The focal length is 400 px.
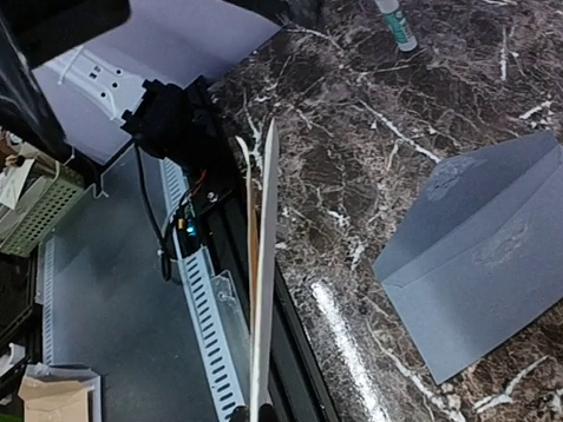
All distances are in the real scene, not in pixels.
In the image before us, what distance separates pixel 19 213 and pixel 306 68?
63.9 centimetres

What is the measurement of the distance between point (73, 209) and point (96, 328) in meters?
0.322

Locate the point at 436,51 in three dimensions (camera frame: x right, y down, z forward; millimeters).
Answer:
(190, -194, 444)

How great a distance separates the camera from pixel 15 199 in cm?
69.0

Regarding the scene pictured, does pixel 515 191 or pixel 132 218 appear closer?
pixel 515 191

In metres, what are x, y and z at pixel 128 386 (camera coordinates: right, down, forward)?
(-0.201, 0.233, 0.475)

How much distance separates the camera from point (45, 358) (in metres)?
0.612

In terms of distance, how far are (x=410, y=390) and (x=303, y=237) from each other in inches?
7.75

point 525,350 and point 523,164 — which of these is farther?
point 523,164

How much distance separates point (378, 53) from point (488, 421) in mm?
437

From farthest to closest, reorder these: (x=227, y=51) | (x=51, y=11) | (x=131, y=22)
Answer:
(x=227, y=51) → (x=131, y=22) → (x=51, y=11)

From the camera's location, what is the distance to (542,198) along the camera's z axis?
308 mm

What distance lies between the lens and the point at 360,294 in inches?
14.61

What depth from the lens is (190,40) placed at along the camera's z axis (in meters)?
0.653

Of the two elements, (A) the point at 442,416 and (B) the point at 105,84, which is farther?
(B) the point at 105,84

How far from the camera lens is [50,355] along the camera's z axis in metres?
0.605

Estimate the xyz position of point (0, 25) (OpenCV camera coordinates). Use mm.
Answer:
(-75, -51, 83)

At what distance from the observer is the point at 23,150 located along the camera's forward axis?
82.9 cm

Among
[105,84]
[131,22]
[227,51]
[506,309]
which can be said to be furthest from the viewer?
[227,51]

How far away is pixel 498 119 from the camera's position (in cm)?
36.5

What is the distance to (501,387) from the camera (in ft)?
0.876

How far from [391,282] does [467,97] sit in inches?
8.48

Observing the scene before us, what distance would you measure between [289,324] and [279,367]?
0.044m
